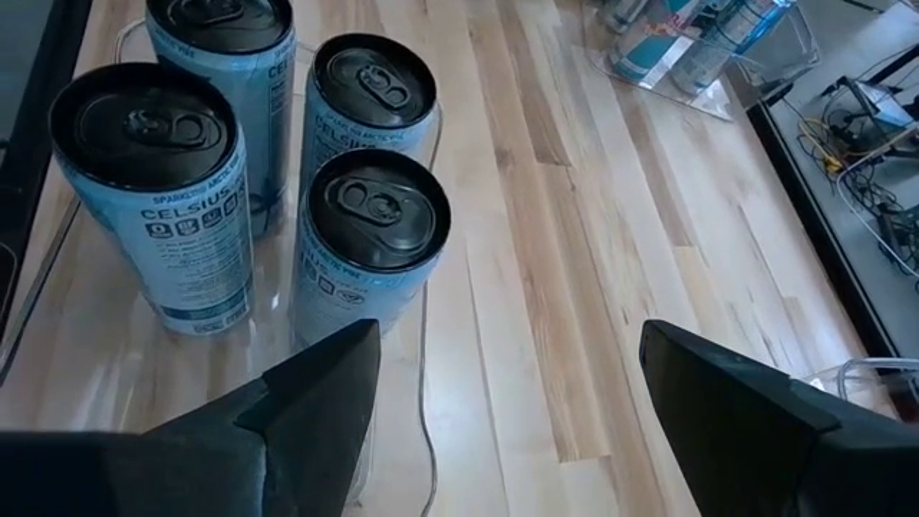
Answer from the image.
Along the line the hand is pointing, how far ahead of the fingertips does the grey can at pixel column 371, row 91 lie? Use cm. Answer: 11.7 cm.
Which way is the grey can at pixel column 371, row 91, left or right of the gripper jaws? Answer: Left.
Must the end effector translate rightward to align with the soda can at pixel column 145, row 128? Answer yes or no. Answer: No.
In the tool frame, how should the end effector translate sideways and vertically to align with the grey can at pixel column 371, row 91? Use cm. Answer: Left: 5.1 cm; up: 5.4 cm.
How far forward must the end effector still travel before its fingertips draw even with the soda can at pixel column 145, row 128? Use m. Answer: 0.067 m.
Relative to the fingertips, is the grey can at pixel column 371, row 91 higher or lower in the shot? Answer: Higher.
